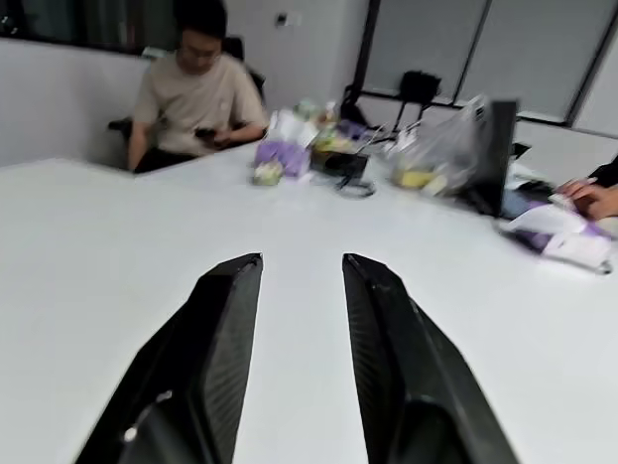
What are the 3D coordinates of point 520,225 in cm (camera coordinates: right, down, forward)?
(40.0, -1.3, 56.8)

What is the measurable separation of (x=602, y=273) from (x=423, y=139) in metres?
0.485

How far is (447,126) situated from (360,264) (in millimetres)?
821

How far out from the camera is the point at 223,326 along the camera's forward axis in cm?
6.2

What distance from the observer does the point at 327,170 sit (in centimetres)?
82.2

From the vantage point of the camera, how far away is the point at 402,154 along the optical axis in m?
0.833

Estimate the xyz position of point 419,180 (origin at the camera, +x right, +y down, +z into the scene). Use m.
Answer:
(0.290, -0.135, 0.798)

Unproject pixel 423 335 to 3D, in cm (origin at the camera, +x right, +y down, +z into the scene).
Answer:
(2.3, 2.1, 6.0)

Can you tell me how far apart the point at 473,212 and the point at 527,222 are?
122 mm

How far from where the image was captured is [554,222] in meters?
0.528

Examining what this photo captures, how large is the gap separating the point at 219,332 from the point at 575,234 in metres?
0.659

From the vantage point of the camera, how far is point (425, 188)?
2.557 feet

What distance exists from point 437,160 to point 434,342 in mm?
839

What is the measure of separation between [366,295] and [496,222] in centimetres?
67.8

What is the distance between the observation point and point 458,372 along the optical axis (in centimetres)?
5.6

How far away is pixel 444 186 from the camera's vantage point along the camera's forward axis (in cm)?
78.6

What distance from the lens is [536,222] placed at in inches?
21.66

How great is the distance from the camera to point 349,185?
0.742 m
